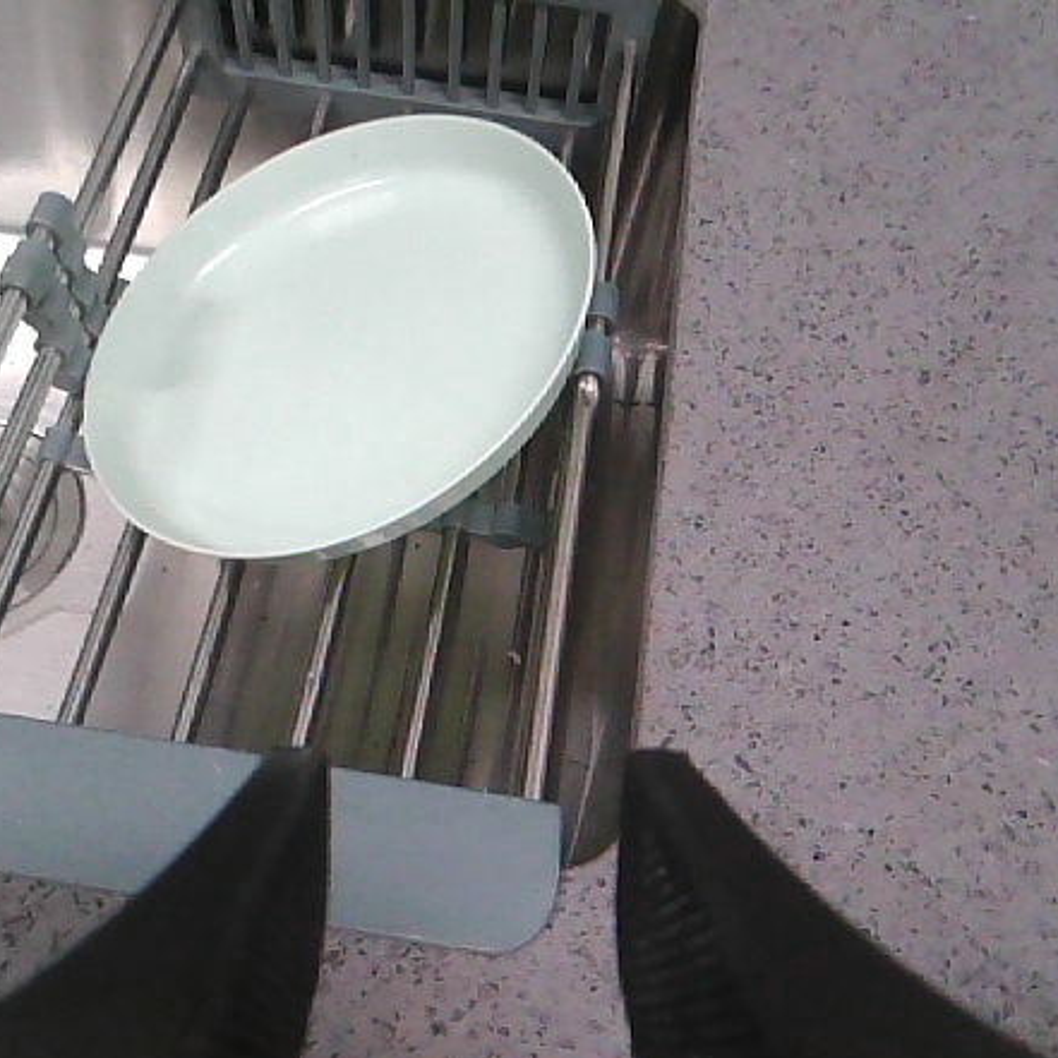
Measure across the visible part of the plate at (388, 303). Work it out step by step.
True span ≈ 18.1 cm
Endpoints: (135, 522), (555, 161)
Span in pixels = sqrt((555 - 135)^2 + (522 - 161)^2) = 554 px
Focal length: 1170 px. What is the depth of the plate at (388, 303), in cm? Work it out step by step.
Distance from the camera = focal length * true span / span in pixels = 1170 * 18.1 / 554 = 38.2 cm
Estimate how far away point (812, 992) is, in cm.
7.4
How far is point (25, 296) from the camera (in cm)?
36.9
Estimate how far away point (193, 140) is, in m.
0.49
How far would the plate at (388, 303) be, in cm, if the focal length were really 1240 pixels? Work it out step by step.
Distance from the camera = focal length * true span / span in pixels = 1240 * 18.1 / 554 = 40.5 cm
